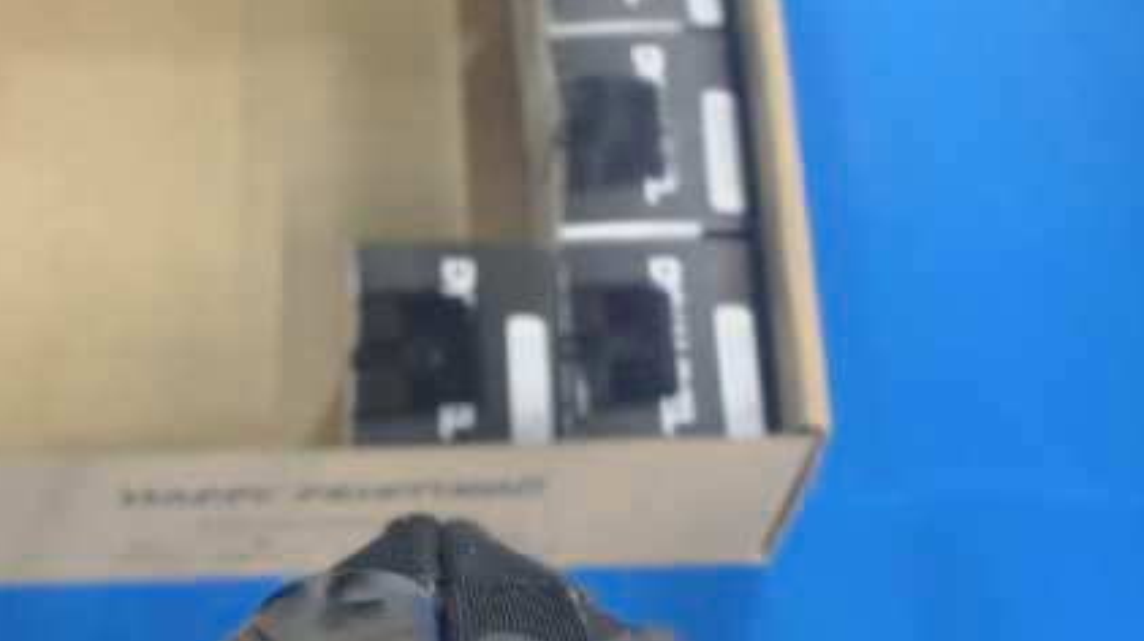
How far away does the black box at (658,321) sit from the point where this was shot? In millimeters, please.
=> 405 millimeters
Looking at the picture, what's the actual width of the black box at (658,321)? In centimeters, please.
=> 4.6 centimeters
